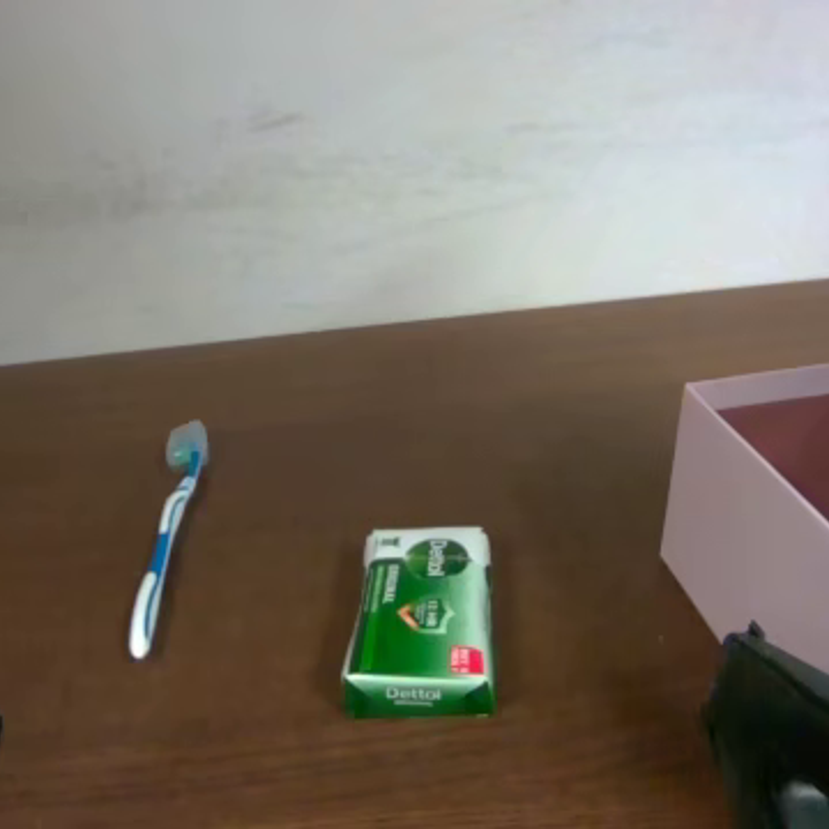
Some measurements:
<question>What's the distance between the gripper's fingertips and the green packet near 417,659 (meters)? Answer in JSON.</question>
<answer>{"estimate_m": 0.195}</answer>
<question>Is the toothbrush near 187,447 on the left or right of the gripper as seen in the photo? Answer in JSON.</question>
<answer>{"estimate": "left"}</answer>
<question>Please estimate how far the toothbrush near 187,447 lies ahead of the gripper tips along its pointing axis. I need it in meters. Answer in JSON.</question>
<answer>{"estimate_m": 0.337}</answer>
